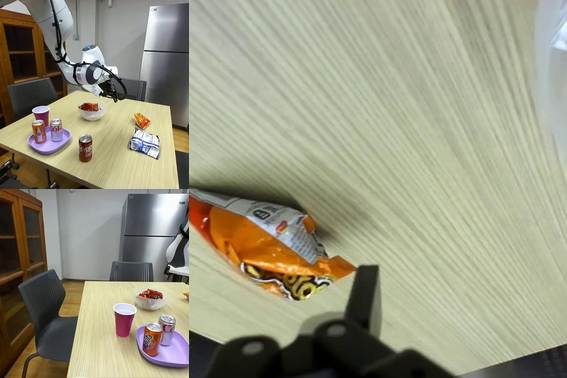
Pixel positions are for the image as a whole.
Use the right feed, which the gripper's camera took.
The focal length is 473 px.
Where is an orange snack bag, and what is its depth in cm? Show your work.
Location: (265, 240)
Opposite edges: (230, 264), (285, 205)
Apparent size = √((285 - 230)² + (264 - 205)²) = 81 px
Real size ≈ 5.5 cm
Depth = focal length × real size / apparent size = 473 × 5.5 / 81 = 32.1 cm
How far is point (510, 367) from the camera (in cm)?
78.1
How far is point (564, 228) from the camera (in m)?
0.420
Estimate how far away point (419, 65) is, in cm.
27.6
